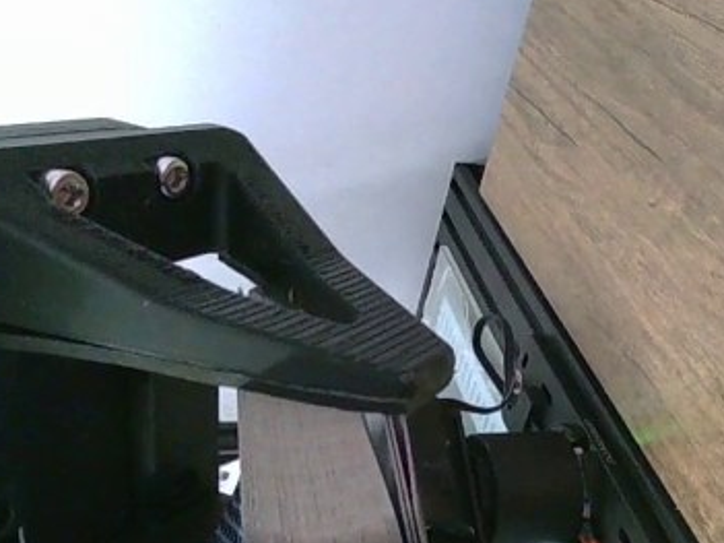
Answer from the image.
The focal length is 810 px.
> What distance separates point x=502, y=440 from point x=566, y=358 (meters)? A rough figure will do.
0.08 m
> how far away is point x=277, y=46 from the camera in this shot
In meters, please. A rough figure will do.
0.58 m
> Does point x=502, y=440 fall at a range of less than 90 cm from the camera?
yes
